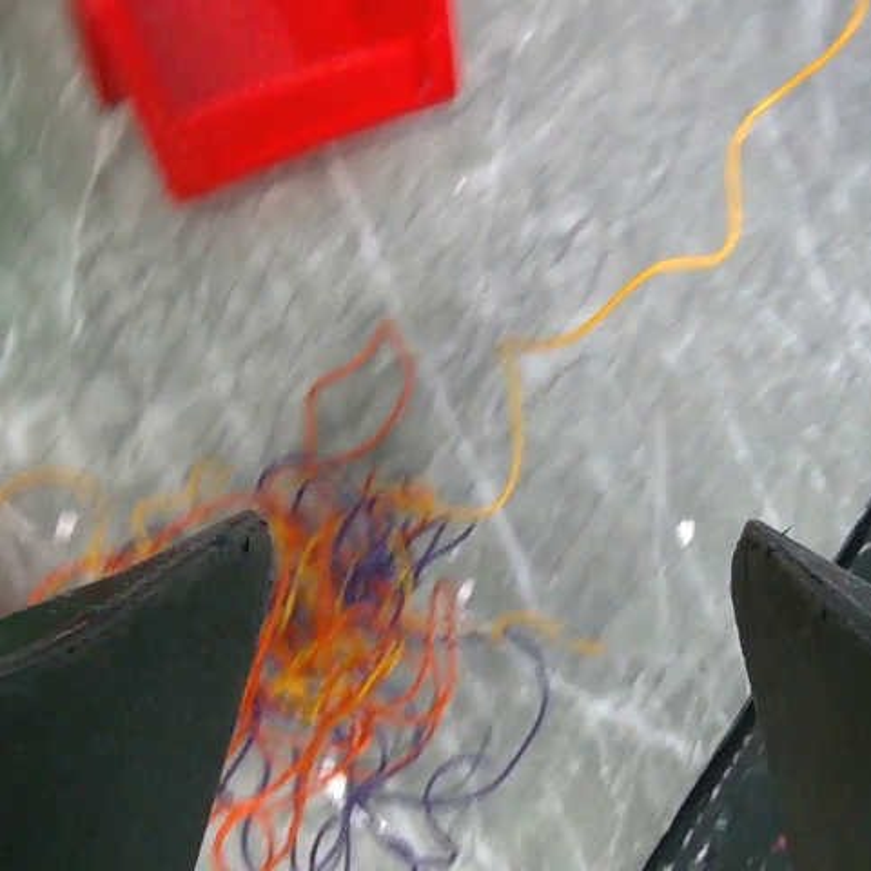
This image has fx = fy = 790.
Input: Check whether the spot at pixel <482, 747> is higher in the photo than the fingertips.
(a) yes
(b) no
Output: (b) no
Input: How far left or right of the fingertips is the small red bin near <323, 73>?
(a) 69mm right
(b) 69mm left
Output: (b) 69mm left
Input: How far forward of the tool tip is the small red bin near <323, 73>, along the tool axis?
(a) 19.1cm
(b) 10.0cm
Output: (a) 19.1cm
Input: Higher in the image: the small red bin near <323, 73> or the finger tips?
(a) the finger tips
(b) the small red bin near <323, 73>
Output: (b) the small red bin near <323, 73>
